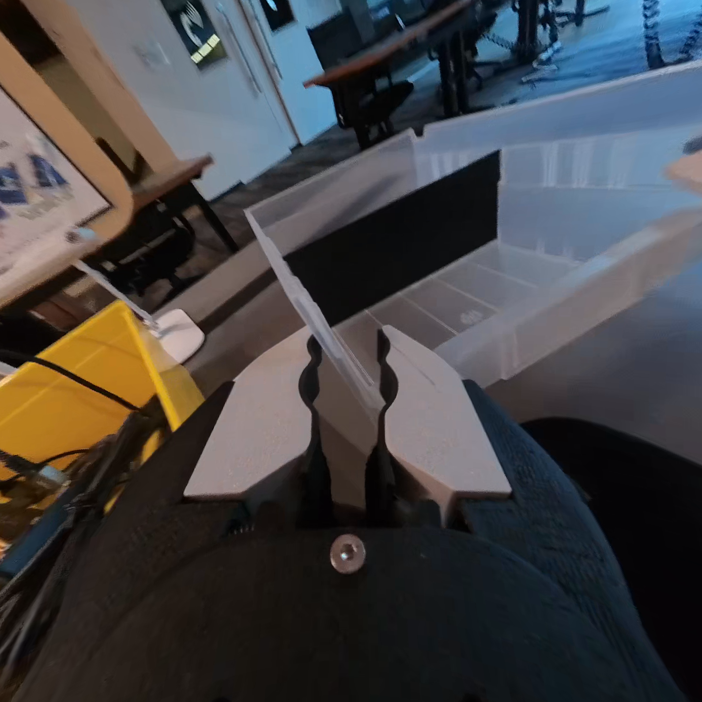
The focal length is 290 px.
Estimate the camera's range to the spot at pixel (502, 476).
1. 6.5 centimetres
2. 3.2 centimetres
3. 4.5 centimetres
1
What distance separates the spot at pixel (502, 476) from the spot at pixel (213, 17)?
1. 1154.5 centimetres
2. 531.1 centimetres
2
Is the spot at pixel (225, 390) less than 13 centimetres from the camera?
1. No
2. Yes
2
